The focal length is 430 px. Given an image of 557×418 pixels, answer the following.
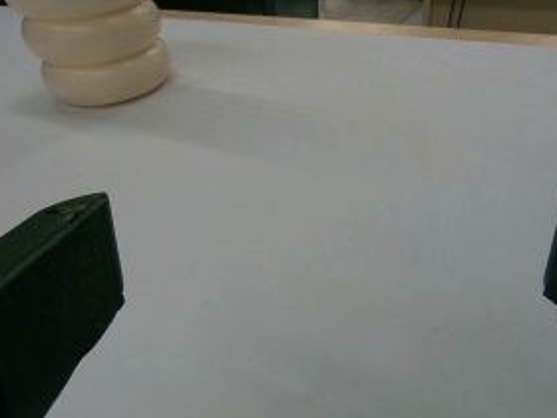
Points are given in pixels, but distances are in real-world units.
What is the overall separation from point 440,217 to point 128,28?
0.263 metres

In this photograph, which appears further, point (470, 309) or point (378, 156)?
point (378, 156)

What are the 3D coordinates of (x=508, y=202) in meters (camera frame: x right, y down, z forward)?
(0.114, -0.003, 0.208)

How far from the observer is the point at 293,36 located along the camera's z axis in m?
0.449

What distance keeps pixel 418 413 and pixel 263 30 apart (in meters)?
0.431

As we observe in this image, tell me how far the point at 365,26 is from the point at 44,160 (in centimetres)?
39.1

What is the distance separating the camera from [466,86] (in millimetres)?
316

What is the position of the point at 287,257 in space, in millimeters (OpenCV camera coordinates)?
(4, 22, 198)

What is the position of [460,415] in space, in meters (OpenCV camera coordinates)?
(0.057, 0.064, 0.131)

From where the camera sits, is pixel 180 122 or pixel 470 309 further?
pixel 180 122

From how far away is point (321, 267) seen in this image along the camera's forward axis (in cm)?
19.0

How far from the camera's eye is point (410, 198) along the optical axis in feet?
0.725

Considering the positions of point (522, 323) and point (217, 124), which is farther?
point (217, 124)

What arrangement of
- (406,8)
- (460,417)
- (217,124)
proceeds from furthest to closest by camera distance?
(406,8), (217,124), (460,417)

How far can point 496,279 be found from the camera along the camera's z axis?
0.172m

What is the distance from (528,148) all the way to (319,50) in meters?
0.228

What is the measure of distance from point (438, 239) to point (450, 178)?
0.051 meters

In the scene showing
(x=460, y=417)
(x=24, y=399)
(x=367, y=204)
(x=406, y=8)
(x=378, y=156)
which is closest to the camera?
(x=24, y=399)

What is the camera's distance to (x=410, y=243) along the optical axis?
195 mm

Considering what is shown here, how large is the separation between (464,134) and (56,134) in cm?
28.2

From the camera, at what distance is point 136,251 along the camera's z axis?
0.213m

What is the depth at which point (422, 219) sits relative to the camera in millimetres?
207

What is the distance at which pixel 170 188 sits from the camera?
25.3 centimetres
